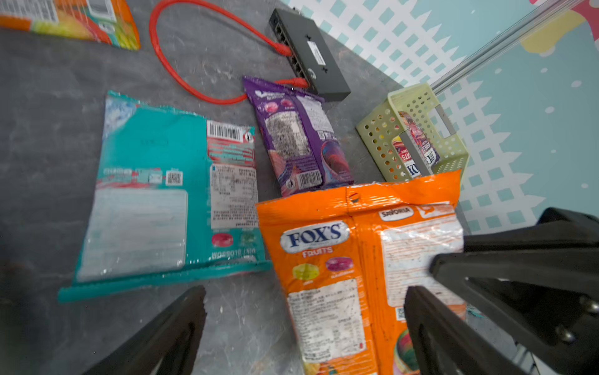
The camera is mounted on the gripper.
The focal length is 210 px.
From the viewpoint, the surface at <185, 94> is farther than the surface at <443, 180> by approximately 0.10 meters.
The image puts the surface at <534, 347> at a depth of 0.12 meters.
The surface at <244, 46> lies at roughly 0.31 meters from the camera.
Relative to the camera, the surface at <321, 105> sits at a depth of 0.34 meters.
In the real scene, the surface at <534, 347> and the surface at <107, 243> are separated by 0.27 meters, point to point.
